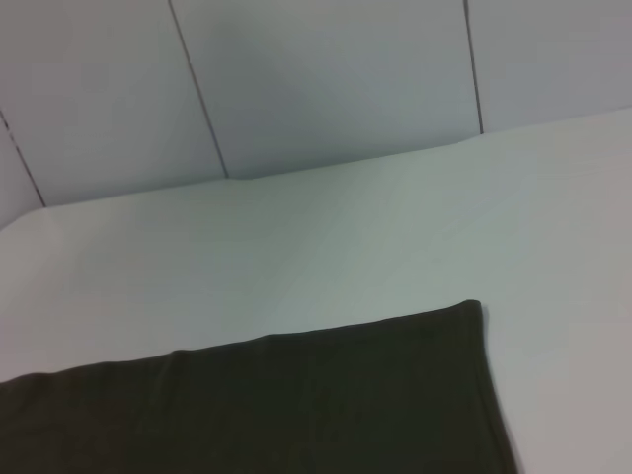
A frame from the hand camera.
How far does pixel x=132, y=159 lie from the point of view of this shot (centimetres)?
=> The depth is 97.9 cm.
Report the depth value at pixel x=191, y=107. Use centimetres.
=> The depth is 90.8 cm.
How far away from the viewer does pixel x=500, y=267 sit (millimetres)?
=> I'd estimate 517 mm.
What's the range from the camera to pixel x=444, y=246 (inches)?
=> Roughly 22.7 in from the viewpoint.
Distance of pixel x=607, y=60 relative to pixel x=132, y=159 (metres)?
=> Looks like 0.707 m.
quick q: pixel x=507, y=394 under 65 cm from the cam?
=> yes
